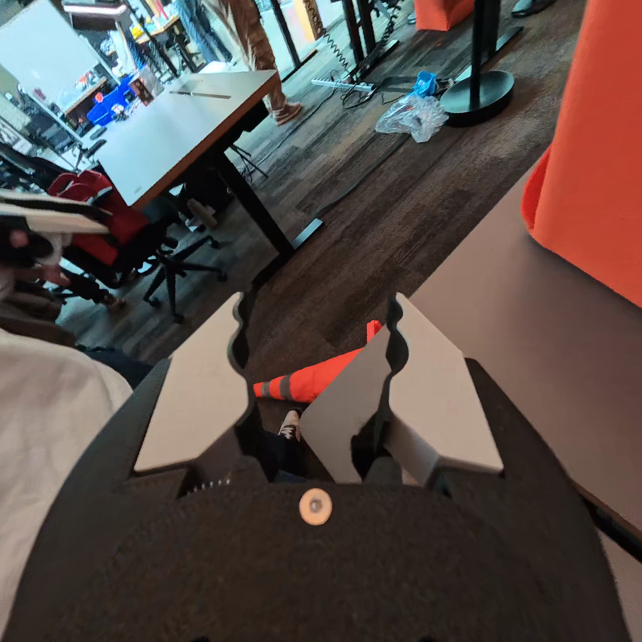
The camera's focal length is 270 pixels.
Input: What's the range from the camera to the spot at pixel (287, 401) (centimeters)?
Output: 117.9 centimeters
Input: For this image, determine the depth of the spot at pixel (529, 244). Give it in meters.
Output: 0.370 meters
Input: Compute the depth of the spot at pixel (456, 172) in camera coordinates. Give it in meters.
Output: 1.408 meters
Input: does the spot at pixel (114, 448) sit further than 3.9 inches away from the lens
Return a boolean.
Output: false
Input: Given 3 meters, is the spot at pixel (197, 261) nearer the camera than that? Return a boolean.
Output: true
